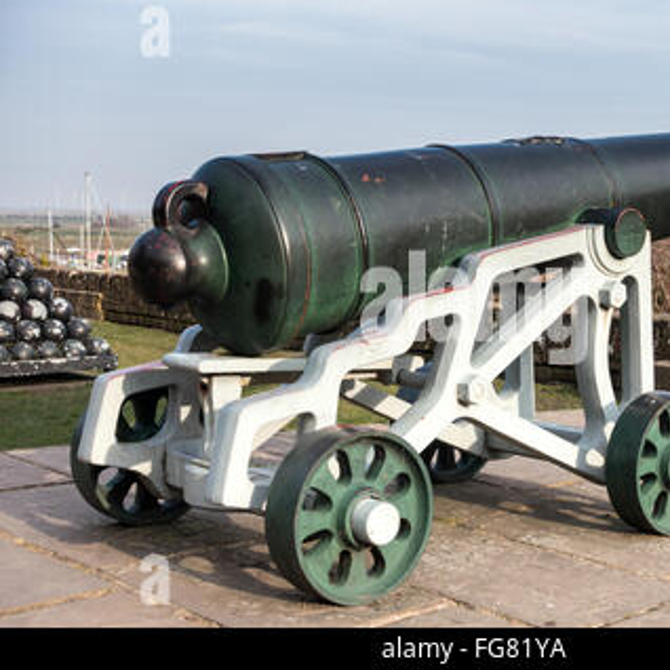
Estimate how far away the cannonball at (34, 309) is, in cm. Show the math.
Edges: (20, 310), (47, 310)
True size ≈ 23.0 cm
Size in the image = 47 - 20 = 27 px
Focal length ≈ 1160 px
Distance from the camera = focal length · true size / size in the image = 1160 · 23.0 / 27 = 988.1 cm
